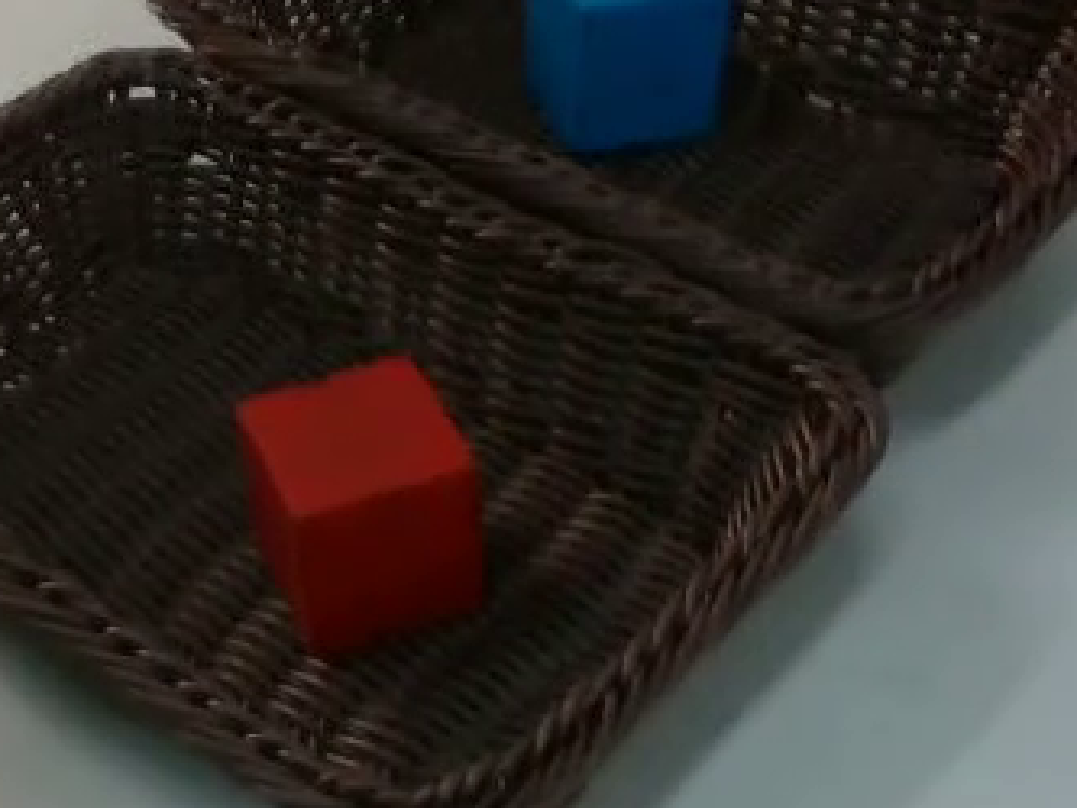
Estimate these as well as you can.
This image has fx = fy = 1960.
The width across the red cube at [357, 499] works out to 2.3 inches.
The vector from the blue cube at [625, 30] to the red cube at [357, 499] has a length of 8.8 inches.
